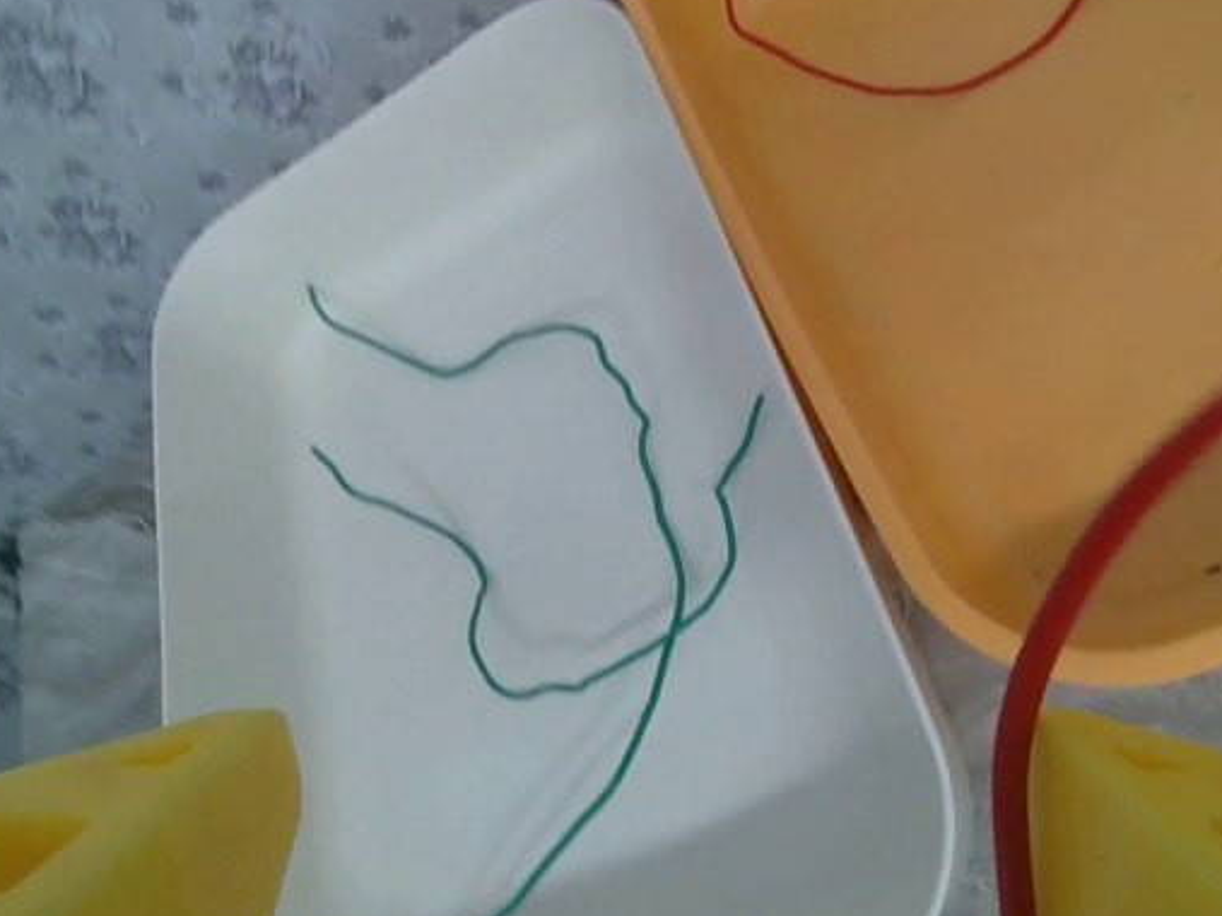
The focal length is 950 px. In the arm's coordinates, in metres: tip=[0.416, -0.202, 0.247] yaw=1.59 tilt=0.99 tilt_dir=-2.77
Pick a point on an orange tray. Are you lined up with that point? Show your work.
Orange tray: at (1015, 273)
Where the gripper would land if lowered straight down: (950, 821)
Error right in the picture ≈ 0.033 m
Error up in the picture ≈ 0.173 m
Picture right, in the arm's axes = (cos(yaw), sin(yaw)) = (cos(1.59), sin(1.59)) = (-0.019, 1.000)
Picture up, in the arm's axes = (-sin(yaw), cos(yaw)) = (-1.000, -0.019)
Move = error right * picture right + error up * picture up = 0.033 * (-0.019, 1.000) + 0.173 * (-1.000, -0.019) = (-0.174, 0.030) m
New position = tip + move = (0.416, -0.202) + (-0.174, 0.030) = (0.242, -0.172) m
Distance to move = sqrt((-0.174)^2 + 0.030^2) = 0.177 m
Lined up (within 0.02 m)? 0.177 >= 0.02, so no
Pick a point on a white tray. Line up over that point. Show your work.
White tray: at (774, 847)
Where the gripper would land if lowered straight down: (950, 821)
Error right in the picture ≈ -0.069 m
Error up in the picture ≈ -0.003 m
Picture right, in the arm's axes = (cos(yaw), sin(yaw)) = (cos(1.59), sin(1.59)) = (-0.019, 1.000)
Picture up, in the arm's axes = (-sin(yaw), cos(yaw)) = (-1.000, -0.019)
Move = error right * picture right + error up * picture up = -0.069 * (-0.019, 1.000) + (-0.003) * (-1.000, -0.019) = (0.004, -0.069) m
New position = tip + move = (0.416, -0.202) + (0.004, -0.069) = (0.420, -0.271) m
Distance to move = sqrt(0.004^2 + (-0.069)^2) = 0.069 m
Lined up before the move (within 0.02 m)? 0.069 >= 0.02, so no
